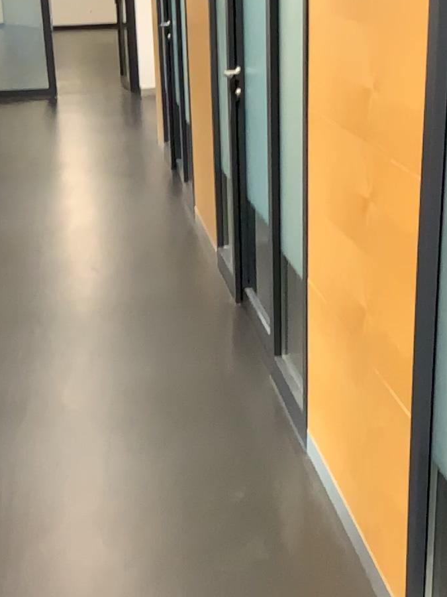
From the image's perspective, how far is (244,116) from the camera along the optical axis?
4342mm

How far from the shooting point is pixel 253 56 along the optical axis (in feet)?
13.6

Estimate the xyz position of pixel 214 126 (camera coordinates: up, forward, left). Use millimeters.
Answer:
(781, 4881, 41)

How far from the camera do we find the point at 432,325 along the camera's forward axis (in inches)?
86.3

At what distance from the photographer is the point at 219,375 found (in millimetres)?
3949

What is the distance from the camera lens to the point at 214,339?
4295mm

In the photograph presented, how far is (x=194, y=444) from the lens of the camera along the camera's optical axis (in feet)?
11.1

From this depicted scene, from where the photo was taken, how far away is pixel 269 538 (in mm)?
2807

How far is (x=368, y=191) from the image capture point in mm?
2405

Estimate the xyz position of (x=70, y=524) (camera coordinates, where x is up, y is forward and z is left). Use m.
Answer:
(-0.63, 2.92, 0.43)

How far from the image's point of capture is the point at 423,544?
7.79 feet

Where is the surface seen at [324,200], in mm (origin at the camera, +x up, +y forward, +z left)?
(257, 2835, -267)
